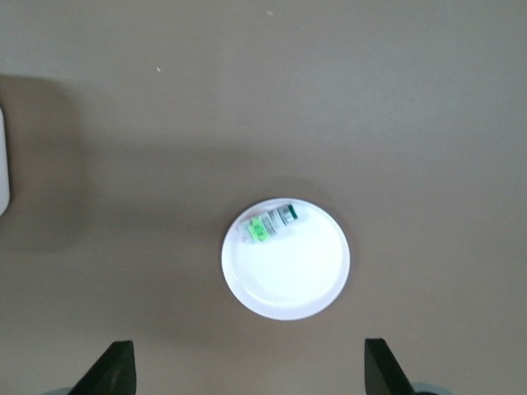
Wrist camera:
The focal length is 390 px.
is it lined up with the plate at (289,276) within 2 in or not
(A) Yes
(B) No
B

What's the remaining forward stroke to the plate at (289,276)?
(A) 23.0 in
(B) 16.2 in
B

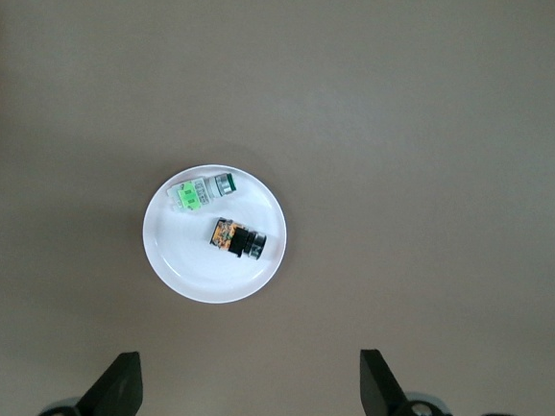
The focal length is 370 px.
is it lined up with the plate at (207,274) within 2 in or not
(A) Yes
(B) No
B

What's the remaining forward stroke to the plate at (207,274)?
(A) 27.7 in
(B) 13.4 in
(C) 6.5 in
B

